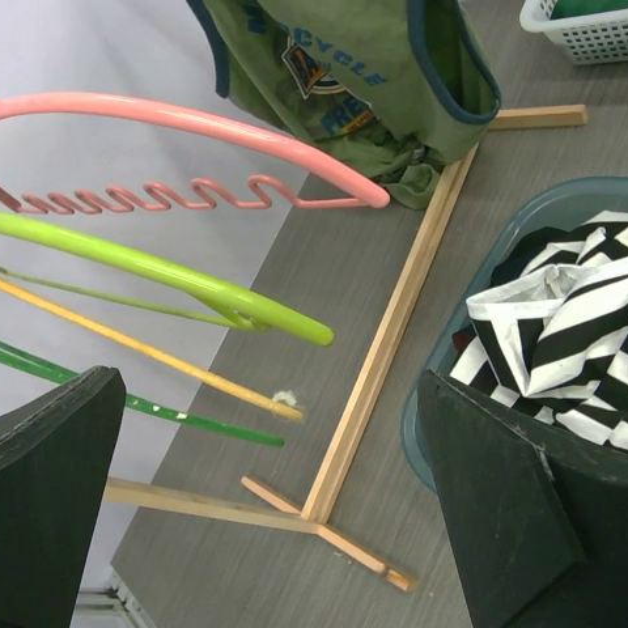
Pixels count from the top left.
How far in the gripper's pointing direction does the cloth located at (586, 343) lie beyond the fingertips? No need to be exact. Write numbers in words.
One hundred thirty-four millimetres

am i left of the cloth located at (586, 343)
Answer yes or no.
Yes

